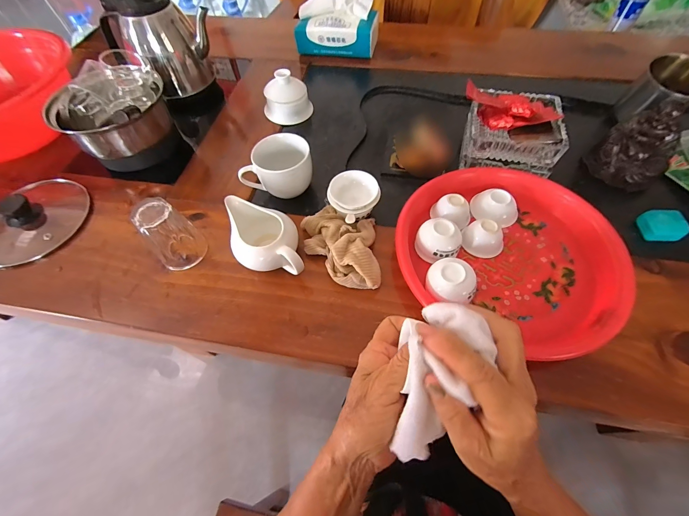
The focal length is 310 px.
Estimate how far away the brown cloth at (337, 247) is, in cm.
38.2
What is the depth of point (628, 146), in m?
0.396
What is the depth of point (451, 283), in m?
0.321
